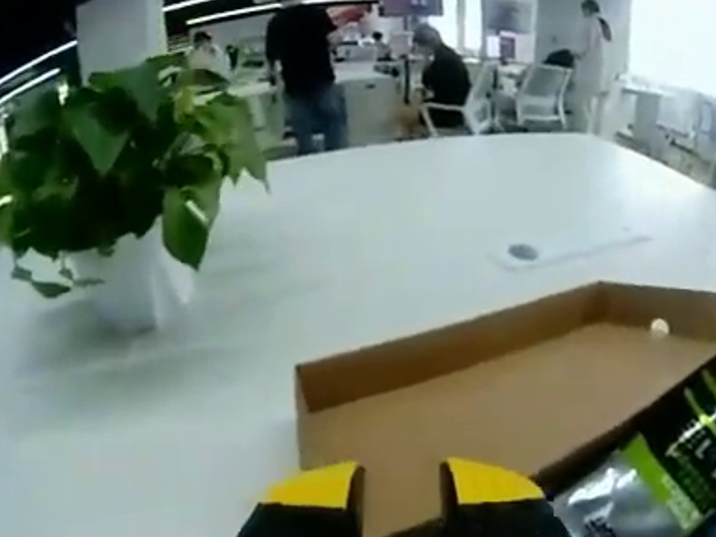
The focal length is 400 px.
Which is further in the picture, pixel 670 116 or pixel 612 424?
pixel 670 116

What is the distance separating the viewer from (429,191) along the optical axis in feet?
2.244

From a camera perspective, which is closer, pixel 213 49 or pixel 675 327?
pixel 675 327

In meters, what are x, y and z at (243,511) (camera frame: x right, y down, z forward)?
(-0.087, 0.170, 0.234)

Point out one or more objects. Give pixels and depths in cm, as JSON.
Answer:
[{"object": "green-and-black pouch", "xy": [707, 461], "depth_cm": 14.6}, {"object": "silvery packet", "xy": [614, 498], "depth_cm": 15.6}, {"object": "potted plant", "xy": [120, 183], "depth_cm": 30.2}, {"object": "socket strip", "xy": [567, 245], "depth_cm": 49.2}, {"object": "open cardboard shoe box", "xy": [539, 386], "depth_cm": 24.6}]

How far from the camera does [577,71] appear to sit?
271.6cm

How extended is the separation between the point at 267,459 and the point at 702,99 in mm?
5171

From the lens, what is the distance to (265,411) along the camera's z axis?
314 millimetres

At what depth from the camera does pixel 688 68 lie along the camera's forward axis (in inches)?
119.51

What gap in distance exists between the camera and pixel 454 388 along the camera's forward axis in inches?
11.02

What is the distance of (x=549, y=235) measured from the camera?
0.520m

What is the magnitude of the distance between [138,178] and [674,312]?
0.486 metres

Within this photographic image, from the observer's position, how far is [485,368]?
30.3cm

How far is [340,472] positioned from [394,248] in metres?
0.433

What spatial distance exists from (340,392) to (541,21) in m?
6.915

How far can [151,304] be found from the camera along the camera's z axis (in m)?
0.408

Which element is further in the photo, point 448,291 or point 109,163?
point 448,291

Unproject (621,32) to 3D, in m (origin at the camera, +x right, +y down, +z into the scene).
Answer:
(3.474, -3.357, 3.795)
